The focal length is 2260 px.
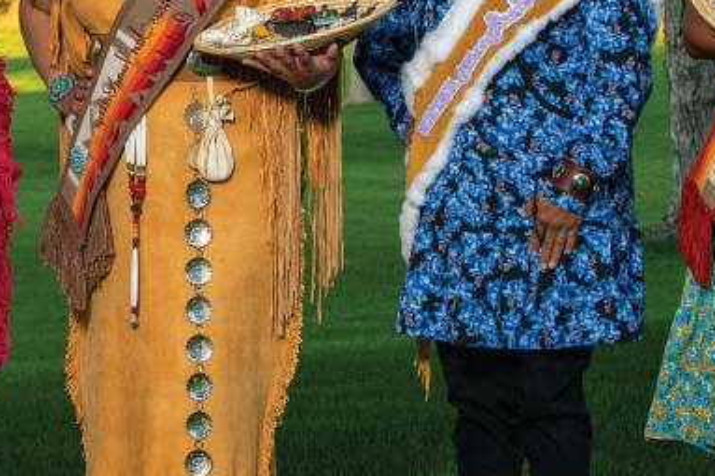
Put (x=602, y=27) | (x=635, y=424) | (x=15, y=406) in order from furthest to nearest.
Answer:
(x=15, y=406) → (x=635, y=424) → (x=602, y=27)

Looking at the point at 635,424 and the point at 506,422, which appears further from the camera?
the point at 635,424

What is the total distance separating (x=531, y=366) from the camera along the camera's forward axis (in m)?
5.52

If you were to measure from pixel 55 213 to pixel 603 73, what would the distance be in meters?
1.41

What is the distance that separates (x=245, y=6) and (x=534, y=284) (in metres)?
0.96

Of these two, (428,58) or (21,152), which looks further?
(21,152)

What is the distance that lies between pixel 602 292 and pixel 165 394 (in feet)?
3.60

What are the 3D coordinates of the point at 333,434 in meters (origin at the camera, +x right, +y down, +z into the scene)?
(-0.10, 0.78, 8.98)

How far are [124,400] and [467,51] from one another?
1213 millimetres

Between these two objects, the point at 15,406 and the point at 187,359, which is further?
the point at 15,406

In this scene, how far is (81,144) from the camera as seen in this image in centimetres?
558

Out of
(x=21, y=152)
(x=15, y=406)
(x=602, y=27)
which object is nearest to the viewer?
(x=602, y=27)

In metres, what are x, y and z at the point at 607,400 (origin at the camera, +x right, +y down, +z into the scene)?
(1.06, 0.69, 9.60)

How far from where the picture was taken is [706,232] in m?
5.51

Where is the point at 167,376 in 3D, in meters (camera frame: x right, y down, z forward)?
(-0.47, 0.34, 5.55)

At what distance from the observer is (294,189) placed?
5.62m

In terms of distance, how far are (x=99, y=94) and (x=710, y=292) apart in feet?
5.16

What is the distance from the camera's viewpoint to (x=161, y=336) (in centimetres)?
556

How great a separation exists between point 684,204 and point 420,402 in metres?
4.72

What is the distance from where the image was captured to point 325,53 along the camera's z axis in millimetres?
5338

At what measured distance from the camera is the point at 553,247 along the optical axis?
5.36 m

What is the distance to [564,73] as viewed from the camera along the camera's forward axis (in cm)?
536

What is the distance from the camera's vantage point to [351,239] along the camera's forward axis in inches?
838
